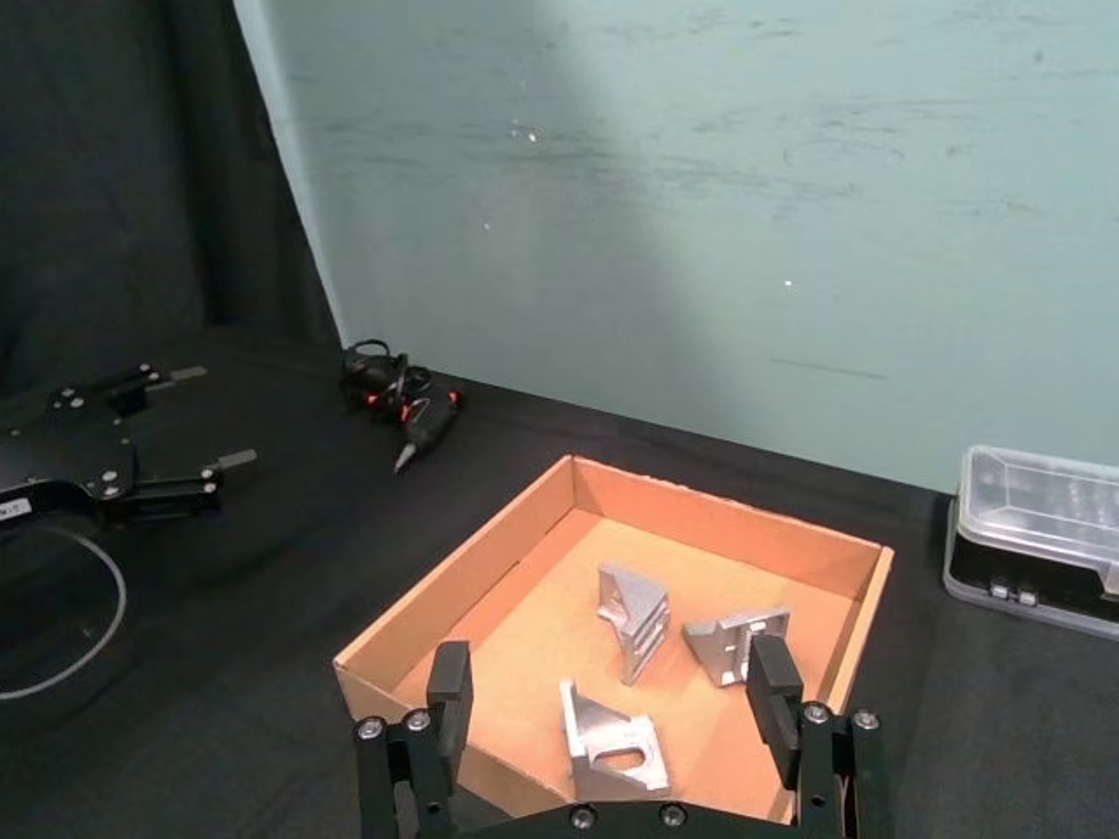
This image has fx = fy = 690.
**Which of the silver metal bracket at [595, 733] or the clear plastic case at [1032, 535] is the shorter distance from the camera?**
silver metal bracket

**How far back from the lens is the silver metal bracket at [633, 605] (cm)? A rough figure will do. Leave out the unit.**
33

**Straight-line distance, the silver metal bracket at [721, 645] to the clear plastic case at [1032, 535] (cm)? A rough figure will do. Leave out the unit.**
18

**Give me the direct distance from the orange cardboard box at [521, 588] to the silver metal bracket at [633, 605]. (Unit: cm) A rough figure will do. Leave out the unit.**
9

